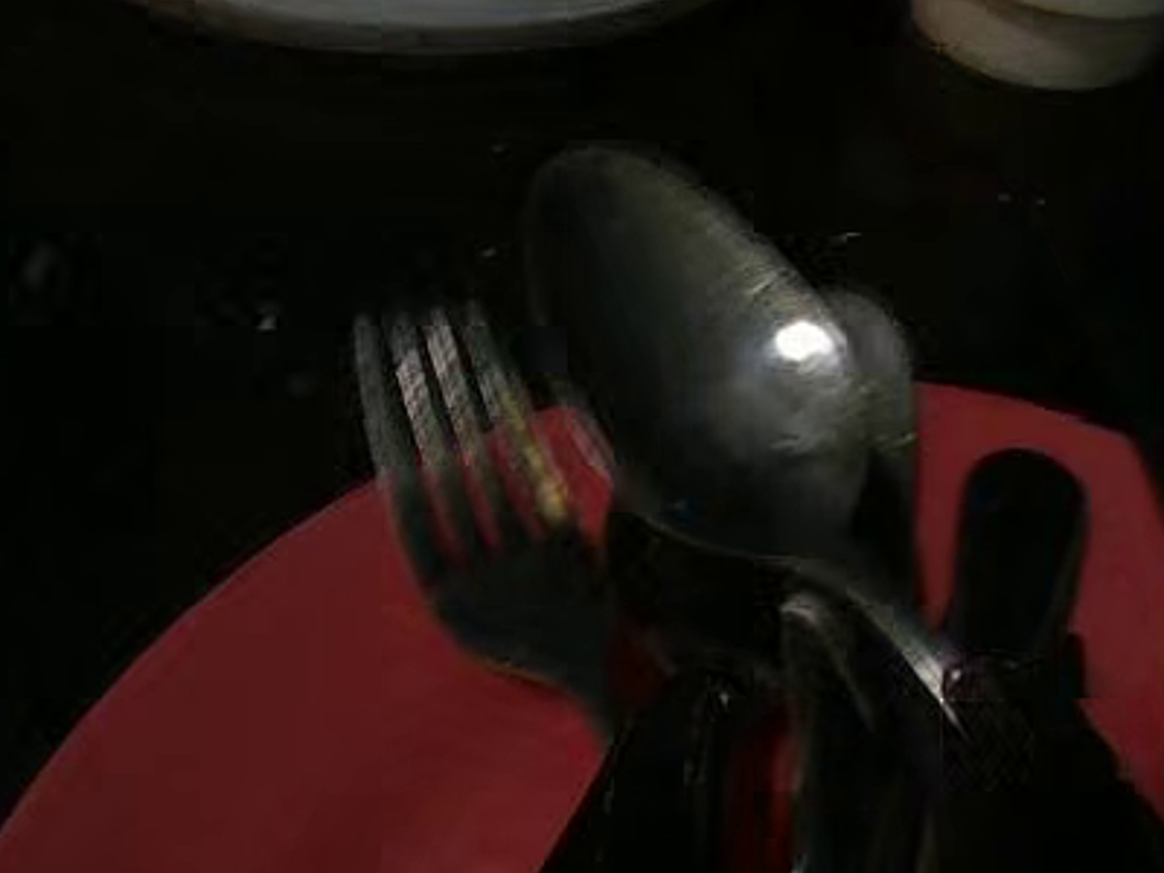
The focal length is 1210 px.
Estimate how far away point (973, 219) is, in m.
0.275
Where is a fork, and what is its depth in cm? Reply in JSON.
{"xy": [504, 560], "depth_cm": 15.3}
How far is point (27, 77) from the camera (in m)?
0.261
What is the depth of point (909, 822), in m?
0.106
